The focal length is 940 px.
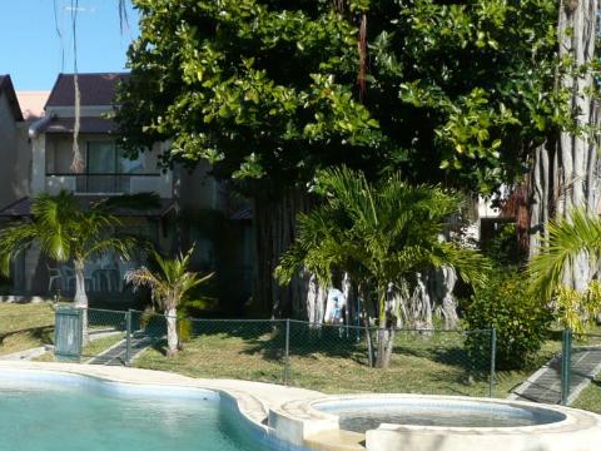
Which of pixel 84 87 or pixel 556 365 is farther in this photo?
pixel 84 87

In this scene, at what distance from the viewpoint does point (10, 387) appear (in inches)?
641

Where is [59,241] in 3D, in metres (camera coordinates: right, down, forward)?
(-5.39, 0.34, 20.66)

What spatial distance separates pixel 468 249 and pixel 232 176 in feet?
17.0

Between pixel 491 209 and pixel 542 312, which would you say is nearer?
pixel 542 312

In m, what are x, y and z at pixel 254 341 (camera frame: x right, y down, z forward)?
(-1.00, 2.54, 20.33)

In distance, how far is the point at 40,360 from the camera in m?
19.1

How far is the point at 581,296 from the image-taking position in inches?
613

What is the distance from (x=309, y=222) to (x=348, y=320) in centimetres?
463

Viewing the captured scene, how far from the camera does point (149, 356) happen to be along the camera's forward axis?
1908cm

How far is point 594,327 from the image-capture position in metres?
20.6

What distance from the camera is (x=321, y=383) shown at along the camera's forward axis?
15.9 m

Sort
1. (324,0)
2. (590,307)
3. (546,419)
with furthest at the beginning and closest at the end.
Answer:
1. (324,0)
2. (590,307)
3. (546,419)

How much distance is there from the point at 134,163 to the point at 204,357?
15.2 m

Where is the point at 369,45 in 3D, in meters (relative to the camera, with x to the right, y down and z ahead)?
(1.22, -3.19, 17.35)

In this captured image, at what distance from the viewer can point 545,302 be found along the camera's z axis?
1552 centimetres

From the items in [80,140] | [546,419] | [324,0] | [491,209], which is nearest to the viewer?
[546,419]

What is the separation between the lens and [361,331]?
19.4 metres

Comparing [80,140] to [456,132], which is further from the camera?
[80,140]

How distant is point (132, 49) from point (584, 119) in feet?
33.0

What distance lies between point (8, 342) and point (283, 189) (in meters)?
7.13

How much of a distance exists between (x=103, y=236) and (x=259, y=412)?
17.9 metres

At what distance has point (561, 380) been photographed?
48.3 feet
